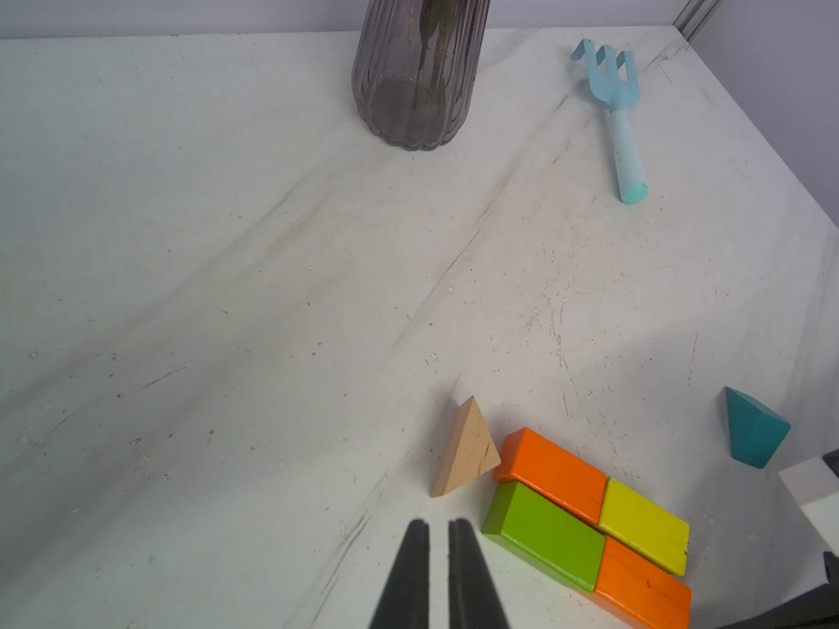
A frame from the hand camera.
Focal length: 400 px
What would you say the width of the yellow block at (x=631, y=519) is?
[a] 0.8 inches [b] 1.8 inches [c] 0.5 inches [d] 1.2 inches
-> d
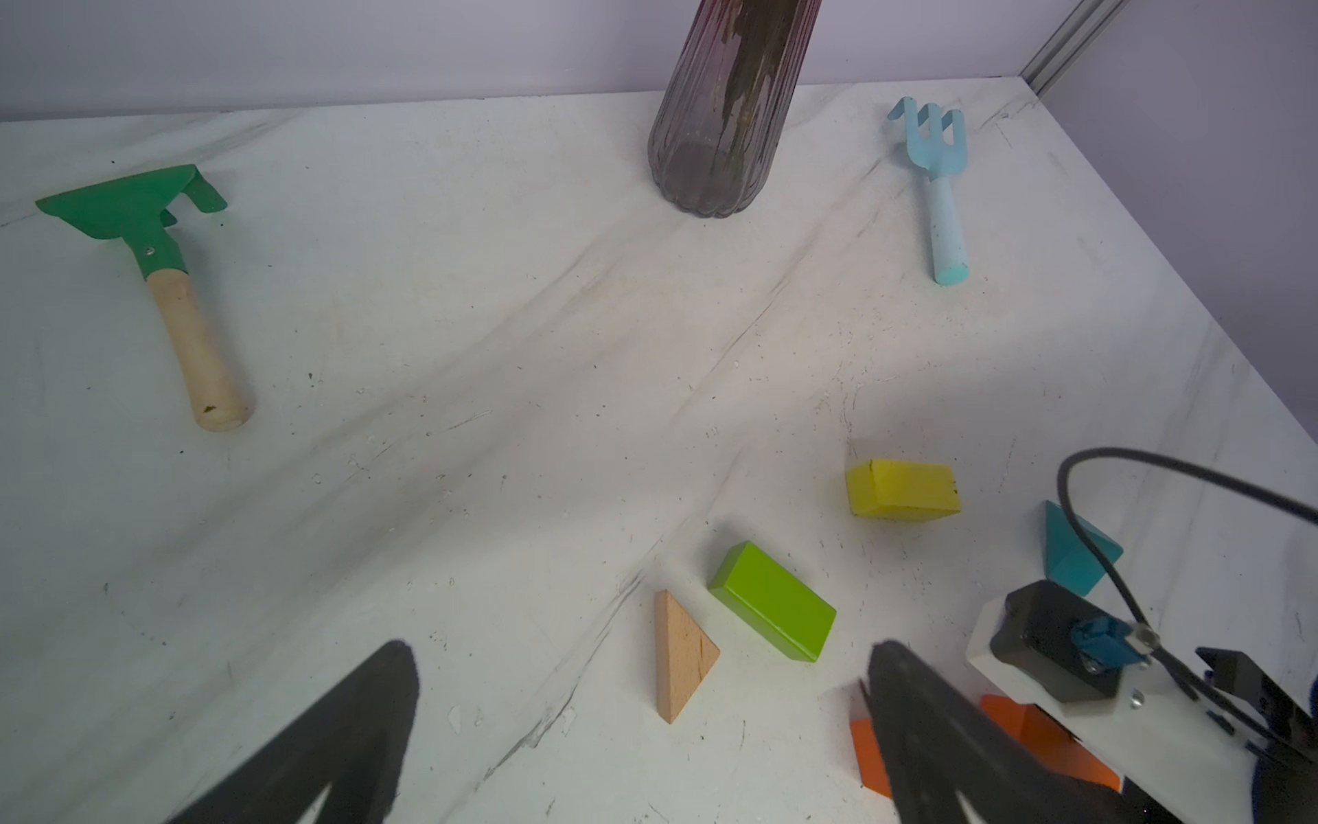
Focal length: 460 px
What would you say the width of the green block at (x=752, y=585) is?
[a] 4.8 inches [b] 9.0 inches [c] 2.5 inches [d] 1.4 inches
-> d
